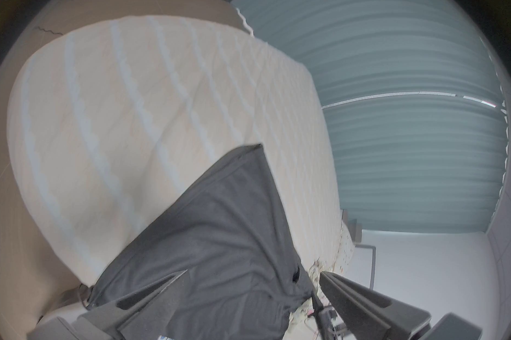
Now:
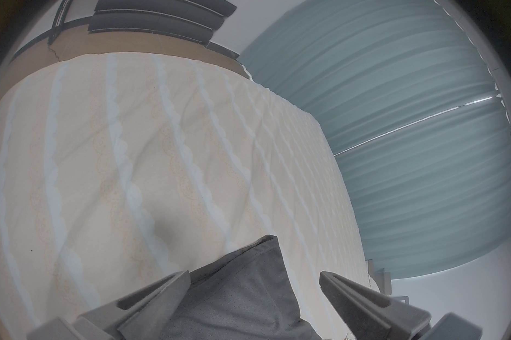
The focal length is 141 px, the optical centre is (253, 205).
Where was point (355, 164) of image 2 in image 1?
[341, 119]
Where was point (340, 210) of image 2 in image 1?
[319, 154]
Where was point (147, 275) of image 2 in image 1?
[203, 161]
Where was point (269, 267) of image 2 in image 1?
[265, 170]
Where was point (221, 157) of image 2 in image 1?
[236, 99]
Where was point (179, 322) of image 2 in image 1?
[219, 190]
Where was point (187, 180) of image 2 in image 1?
[219, 112]
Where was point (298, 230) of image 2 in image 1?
[283, 156]
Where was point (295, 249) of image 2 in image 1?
[280, 168]
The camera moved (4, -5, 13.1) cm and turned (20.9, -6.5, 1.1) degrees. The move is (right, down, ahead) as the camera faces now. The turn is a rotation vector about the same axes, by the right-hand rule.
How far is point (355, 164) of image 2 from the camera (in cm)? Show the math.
Same point in image 1: (341, 119)
Lens distortion: too large to triangulate
Estimated depth ≈ 111.8 cm
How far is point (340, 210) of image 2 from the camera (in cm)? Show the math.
Same point in image 1: (319, 154)
Lens distortion: too large to triangulate
Estimated depth ≈ 62.5 cm
